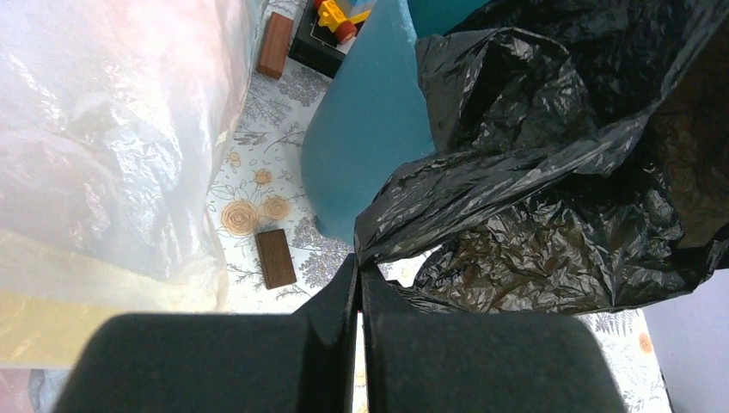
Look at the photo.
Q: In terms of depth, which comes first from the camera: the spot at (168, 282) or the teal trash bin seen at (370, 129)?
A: Of the teal trash bin seen at (370, 129) and the spot at (168, 282), the one nearer the lens is the spot at (168, 282).
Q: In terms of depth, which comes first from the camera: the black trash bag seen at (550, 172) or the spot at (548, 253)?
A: Of the spot at (548, 253) and the black trash bag seen at (550, 172), the one nearer the lens is the black trash bag seen at (550, 172).
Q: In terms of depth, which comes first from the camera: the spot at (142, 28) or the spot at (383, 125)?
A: Of the spot at (383, 125) and the spot at (142, 28), the one nearer the lens is the spot at (142, 28).
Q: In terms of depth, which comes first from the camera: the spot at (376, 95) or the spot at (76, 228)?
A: Of the spot at (76, 228) and the spot at (376, 95), the one nearer the lens is the spot at (76, 228).
